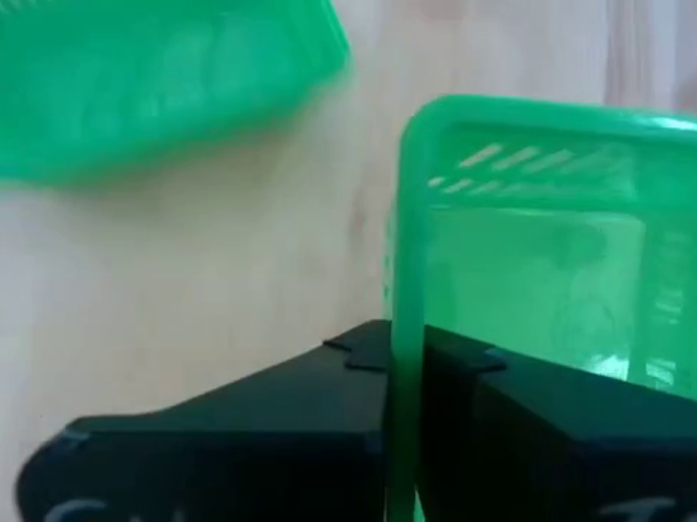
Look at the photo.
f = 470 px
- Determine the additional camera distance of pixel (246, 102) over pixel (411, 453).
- 0.14 m
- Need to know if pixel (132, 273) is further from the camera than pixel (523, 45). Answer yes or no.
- no
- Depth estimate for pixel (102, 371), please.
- 0.18 m
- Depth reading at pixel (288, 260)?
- 0.20 m
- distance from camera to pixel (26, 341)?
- 0.18 m
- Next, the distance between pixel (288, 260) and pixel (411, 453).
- 0.14 m
